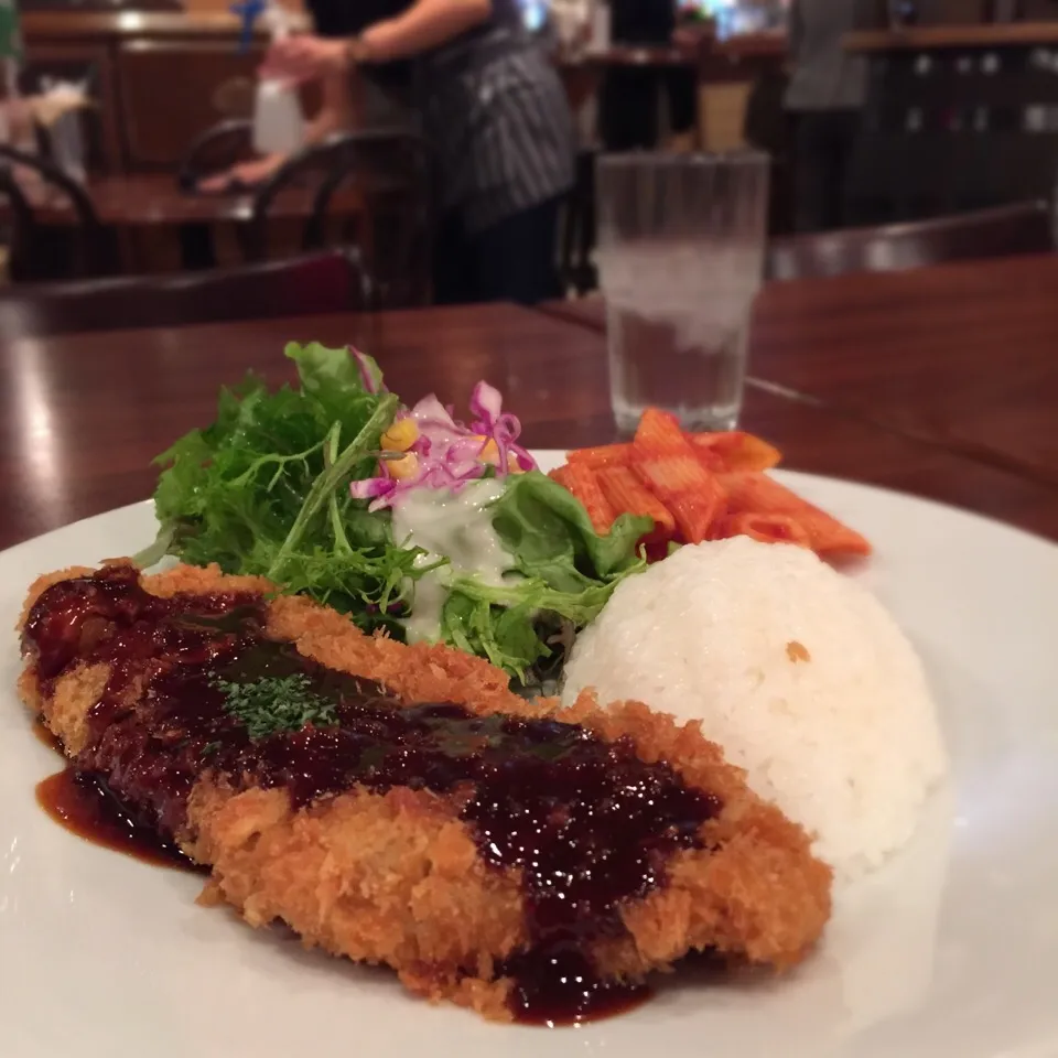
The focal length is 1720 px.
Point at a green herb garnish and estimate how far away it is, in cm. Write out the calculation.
Location: (277, 704)
Edges: (224, 699), (336, 711)
Span in pixels = √((336 - 224)² + (711 - 699)²) = 113 px
Actual span ≈ 2.5 cm
Depth = focal length · actual span / span in pixels = 1720 · 2.5 / 113 = 38.1 cm
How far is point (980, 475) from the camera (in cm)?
55.0
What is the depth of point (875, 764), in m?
0.40
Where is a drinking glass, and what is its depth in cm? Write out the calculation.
Location: (680, 279)
Edges: (684, 155), (684, 427)
Span in pixels = 427 - 155 = 272 px
Actual span ≈ 9.4 cm
Depth = focal length · actual span / span in pixels = 1720 · 9.4 / 272 = 59.4 cm
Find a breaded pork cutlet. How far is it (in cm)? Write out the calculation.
Location: (411, 796)
Edges: (25, 652), (813, 939)
Span in pixels = √((813 - 25)² + (939 - 652)²) = 839 px
Actual span ≈ 17.1 cm
Depth = focal length · actual span / span in pixels = 1720 · 17.1 / 839 = 35.1 cm
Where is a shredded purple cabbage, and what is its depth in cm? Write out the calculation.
Location: (451, 447)
Edges: (352, 494), (517, 419)
Span in pixels = √((517 - 352)² + (494 - 419)²) = 181 px
Actual span ≈ 5.3 cm
Depth = focal length · actual span / span in pixels = 1720 · 5.3 / 181 = 50.4 cm
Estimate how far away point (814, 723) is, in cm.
40.8
